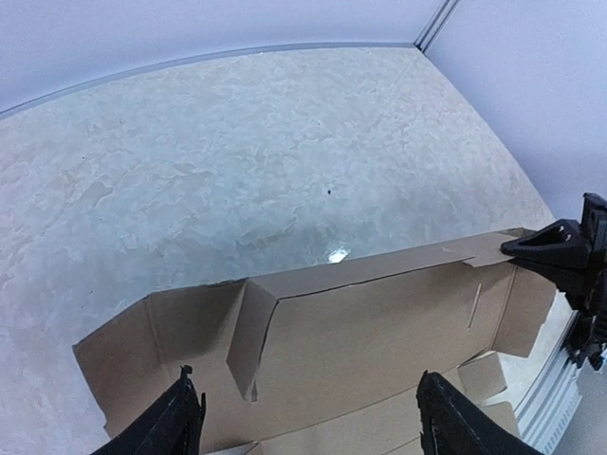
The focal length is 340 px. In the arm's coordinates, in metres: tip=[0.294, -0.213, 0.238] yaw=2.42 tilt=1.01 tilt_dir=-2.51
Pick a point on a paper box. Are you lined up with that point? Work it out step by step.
Paper box: at (360, 332)
Where the gripper would land if it went straight down: (237, 397)
Offset right in the image ≈ 0.094 m
Offset up in the image ≈ 0.052 m
Image right, in the arm's axes = (cos(yaw), sin(yaw)) = (cos(2.42), sin(2.42)) = (-0.751, 0.661)
Image up, in the arm's axes = (-sin(yaw), cos(yaw)) = (-0.661, -0.751)
Move = offset right * image right + offset up * image up = 0.094 * (-0.751, 0.661) + 0.052 * (-0.661, -0.751) = (-0.105, 0.023) m
New position = tip + move = (0.294, -0.213) + (-0.105, 0.023) = (0.189, -0.190) m
Length of the move = sqrt((-0.105)^2 + 0.023^2) = 0.107 m
Lined up (within 0.02 m)? 0.107 >= 0.02, so no
